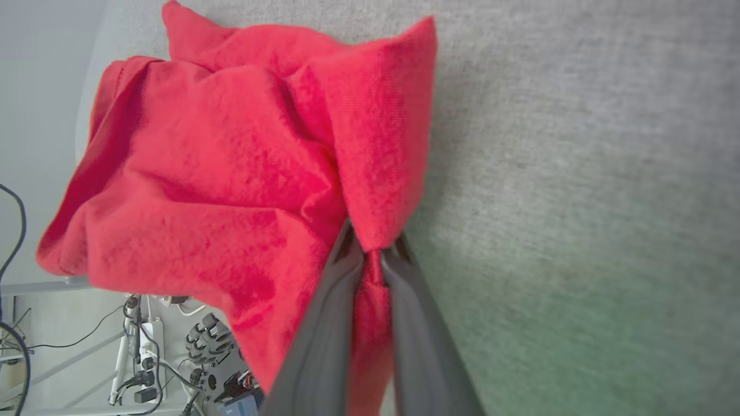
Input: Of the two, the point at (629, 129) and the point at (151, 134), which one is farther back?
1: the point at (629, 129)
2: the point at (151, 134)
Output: 2
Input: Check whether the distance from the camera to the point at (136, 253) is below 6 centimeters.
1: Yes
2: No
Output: 2
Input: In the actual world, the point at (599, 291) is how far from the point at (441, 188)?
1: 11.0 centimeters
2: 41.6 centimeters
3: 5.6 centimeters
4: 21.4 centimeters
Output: 3
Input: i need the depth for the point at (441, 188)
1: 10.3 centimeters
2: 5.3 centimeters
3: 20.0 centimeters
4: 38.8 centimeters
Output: 1
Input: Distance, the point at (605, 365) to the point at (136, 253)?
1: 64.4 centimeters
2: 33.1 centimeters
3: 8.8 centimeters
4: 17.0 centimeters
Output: 4
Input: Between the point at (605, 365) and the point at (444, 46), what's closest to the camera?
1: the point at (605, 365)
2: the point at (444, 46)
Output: 1
